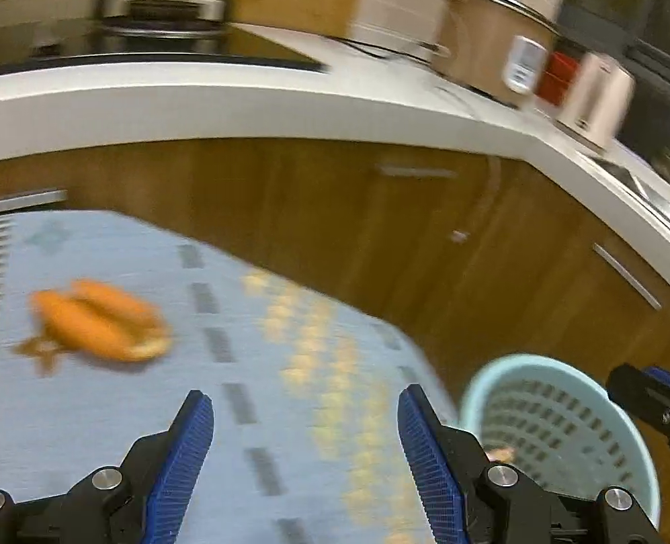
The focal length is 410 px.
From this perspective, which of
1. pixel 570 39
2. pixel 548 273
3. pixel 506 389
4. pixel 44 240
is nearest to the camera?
pixel 44 240

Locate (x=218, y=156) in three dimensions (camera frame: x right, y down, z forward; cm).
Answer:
(-10.9, -11.0, 37.1)

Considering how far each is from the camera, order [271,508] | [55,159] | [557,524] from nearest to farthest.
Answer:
[557,524]
[271,508]
[55,159]

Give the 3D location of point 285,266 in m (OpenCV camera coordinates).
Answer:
(-0.063, -0.008, 0.531)

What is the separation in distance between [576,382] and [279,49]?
54.3 cm

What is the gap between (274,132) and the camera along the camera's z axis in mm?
371

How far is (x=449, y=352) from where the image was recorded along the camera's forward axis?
0.866 metres

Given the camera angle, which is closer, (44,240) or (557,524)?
(557,524)

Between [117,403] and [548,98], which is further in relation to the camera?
[548,98]

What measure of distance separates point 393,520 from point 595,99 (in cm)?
100.2

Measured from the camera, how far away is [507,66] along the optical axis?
733mm

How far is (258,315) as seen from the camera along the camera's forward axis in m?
0.260

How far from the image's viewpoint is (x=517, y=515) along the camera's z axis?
61mm

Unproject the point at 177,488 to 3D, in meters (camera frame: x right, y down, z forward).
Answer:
(-0.034, 0.048, 0.078)

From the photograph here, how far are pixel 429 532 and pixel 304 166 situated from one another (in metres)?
0.366

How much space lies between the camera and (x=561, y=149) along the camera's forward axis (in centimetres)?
60.9

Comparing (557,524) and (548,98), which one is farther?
(548,98)

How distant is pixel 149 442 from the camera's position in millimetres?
81

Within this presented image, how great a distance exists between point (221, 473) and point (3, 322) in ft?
0.549

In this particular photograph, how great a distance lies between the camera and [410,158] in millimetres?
514

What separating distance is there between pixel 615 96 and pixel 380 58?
58.2 cm

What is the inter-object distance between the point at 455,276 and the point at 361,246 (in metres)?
0.310

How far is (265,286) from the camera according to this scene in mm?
284
